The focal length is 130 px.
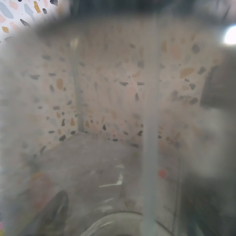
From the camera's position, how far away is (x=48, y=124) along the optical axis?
0.611 meters

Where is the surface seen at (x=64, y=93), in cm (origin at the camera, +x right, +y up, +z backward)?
(-25.6, 11.0, -65.6)

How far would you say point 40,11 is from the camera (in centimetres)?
69.9

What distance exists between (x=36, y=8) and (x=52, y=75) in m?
0.346

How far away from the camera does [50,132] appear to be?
0.616 metres

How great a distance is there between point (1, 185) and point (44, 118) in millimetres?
281

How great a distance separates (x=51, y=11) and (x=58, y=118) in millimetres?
540

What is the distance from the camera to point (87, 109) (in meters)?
0.702

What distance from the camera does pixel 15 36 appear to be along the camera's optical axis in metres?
0.587

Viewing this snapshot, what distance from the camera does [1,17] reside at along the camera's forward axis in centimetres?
56.8

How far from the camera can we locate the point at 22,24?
2.083 feet

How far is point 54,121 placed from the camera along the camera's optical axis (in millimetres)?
636

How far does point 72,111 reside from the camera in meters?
0.710

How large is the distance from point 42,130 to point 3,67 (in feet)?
0.884

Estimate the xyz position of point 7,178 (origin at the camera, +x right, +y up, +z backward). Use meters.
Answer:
(-0.415, -0.213, -0.516)

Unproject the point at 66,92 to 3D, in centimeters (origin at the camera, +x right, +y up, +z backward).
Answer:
(-24.8, 11.5, -66.2)
